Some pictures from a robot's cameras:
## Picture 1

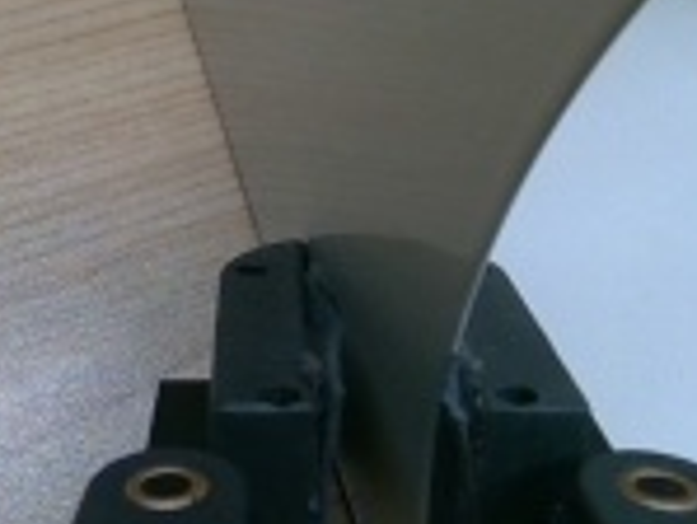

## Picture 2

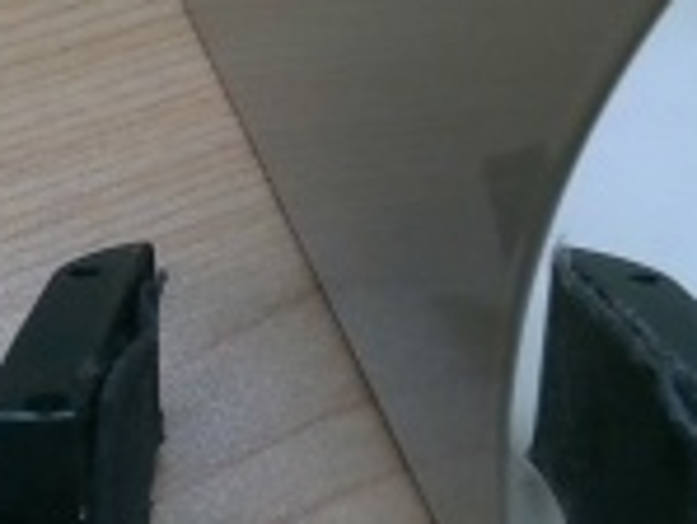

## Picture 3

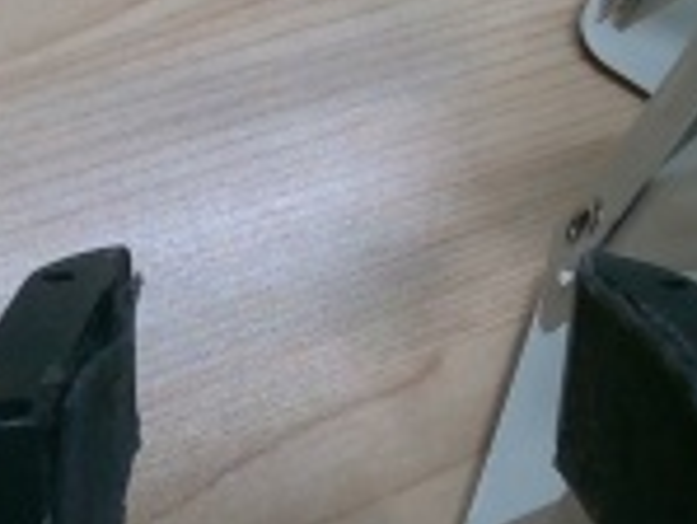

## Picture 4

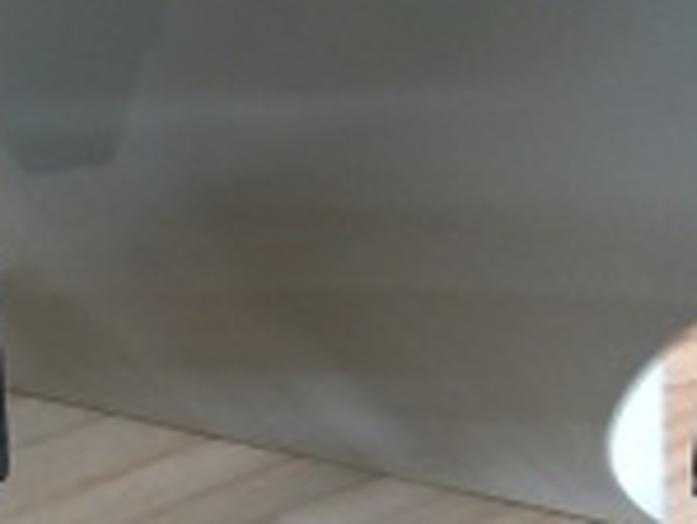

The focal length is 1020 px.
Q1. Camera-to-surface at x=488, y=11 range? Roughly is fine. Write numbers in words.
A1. Seven centimetres.

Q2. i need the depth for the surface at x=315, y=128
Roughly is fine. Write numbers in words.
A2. Eight centimetres.

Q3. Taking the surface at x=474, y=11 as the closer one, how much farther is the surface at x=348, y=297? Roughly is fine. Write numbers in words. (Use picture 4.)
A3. Three centimetres.

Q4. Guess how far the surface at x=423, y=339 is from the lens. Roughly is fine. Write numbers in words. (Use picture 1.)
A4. Eight centimetres.

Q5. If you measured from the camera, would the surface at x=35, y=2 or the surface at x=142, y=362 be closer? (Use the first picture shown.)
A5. The surface at x=142, y=362.

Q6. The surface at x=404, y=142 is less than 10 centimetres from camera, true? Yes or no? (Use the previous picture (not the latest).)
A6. No.

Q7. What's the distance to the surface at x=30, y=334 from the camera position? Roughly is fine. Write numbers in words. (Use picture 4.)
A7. Twelve centimetres.

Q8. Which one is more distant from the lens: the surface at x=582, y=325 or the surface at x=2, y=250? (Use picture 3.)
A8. The surface at x=2, y=250.

